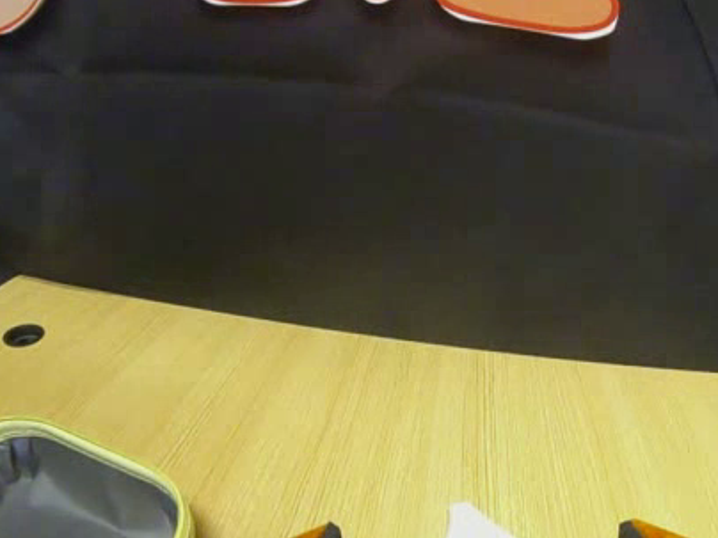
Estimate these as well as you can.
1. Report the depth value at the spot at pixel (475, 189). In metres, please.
0.487
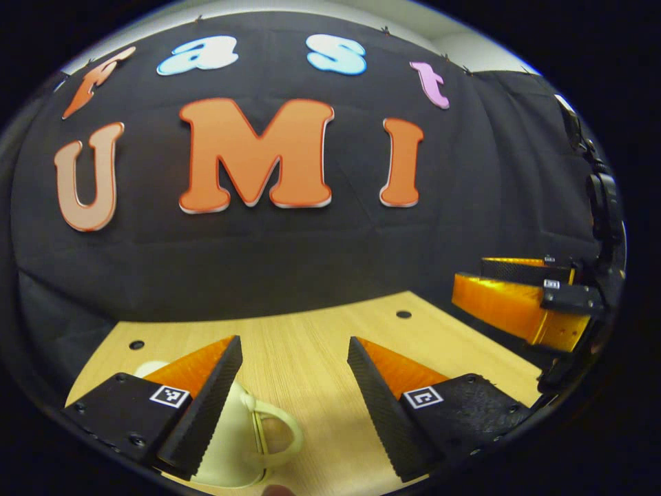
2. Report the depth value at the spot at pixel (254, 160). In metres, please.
0.460
